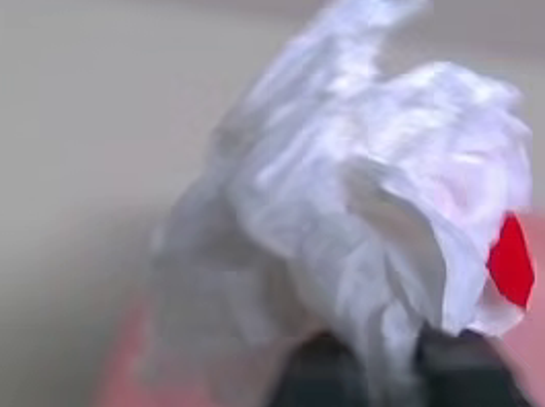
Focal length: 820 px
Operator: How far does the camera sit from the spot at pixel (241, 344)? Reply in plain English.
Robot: The distance between the lens and the spot at pixel (241, 344) is 0.103 metres.
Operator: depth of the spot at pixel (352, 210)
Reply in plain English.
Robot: The camera sees the spot at pixel (352, 210) at a depth of 0.097 metres.
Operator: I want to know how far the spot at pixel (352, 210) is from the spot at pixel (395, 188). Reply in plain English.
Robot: The spot at pixel (352, 210) and the spot at pixel (395, 188) are 0.006 metres apart.
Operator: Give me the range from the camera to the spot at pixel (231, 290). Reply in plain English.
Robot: The spot at pixel (231, 290) sits 0.105 metres from the camera.
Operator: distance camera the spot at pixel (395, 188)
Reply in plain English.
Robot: The range from the camera to the spot at pixel (395, 188) is 0.094 metres.
